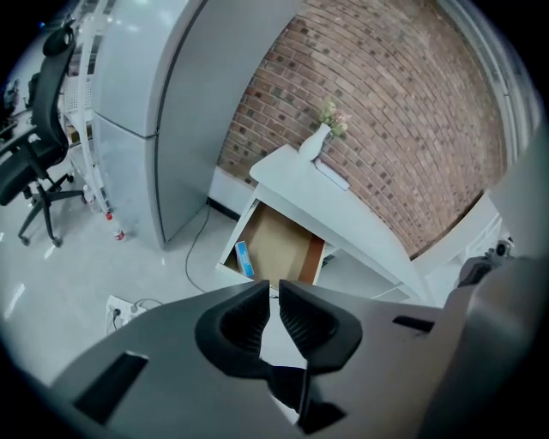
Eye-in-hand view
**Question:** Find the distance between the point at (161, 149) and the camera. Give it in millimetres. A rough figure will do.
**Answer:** 335 mm.

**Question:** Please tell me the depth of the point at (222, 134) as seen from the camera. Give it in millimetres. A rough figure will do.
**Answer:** 670 mm.

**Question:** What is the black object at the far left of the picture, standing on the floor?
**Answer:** An office chair

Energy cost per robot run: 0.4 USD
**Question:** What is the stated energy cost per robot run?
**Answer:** 0.4 USD

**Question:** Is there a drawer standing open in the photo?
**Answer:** Yes, a drawer is standing open.

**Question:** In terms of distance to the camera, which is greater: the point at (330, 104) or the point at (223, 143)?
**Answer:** The point at (223, 143).

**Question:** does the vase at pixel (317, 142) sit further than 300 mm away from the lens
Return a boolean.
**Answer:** True

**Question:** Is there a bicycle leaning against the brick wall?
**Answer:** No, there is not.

